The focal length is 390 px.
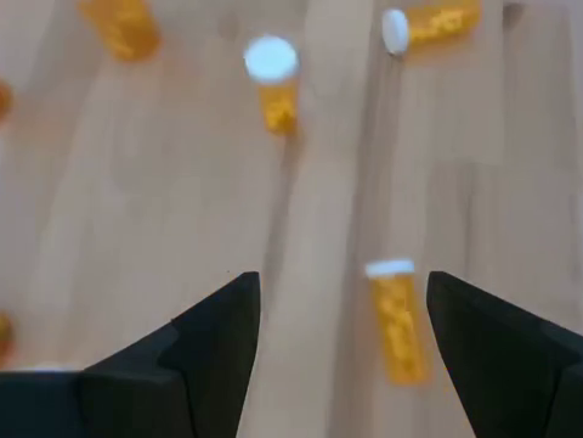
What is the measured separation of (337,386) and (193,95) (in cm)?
20.7

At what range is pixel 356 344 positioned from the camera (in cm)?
22.0

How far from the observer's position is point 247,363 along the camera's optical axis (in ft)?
0.30

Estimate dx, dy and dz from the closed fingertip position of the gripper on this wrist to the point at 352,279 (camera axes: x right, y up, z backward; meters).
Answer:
(0.021, -0.015, -0.122)

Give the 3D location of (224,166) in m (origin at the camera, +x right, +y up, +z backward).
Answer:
(-0.043, 0.034, -0.256)

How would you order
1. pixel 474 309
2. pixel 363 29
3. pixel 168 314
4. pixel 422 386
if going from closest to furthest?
pixel 474 309, pixel 422 386, pixel 168 314, pixel 363 29

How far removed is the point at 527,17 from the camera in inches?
10.72

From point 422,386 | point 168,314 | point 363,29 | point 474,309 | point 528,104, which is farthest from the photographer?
point 363,29

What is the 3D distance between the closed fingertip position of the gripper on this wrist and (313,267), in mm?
125

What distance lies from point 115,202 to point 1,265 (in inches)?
3.04

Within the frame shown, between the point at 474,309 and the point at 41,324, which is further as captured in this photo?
the point at 41,324

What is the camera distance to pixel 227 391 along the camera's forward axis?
79 mm

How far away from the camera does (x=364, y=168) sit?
0.816ft

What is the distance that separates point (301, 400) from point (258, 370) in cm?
2.9

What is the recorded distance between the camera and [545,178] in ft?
0.78

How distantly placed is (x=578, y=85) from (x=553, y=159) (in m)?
0.06

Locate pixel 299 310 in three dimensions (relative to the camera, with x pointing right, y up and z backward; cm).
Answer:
(0.5, -5.3, -22.8)

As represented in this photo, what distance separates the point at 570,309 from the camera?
0.22 m

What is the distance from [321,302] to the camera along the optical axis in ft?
0.75

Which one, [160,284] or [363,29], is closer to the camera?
[160,284]

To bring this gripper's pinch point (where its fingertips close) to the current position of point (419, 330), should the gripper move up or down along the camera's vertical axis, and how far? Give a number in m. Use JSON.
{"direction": "down", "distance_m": 0.043}

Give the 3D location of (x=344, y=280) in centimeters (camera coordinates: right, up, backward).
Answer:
(3.1, -3.6, -23.1)

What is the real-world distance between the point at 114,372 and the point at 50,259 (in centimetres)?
22.5

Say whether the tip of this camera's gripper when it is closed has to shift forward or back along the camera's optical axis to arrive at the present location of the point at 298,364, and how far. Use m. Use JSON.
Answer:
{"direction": "forward", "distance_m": 0.111}

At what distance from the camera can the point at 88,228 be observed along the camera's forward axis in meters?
0.25

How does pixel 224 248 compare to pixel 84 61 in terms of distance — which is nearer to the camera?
pixel 224 248

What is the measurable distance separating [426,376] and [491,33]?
9.27 inches
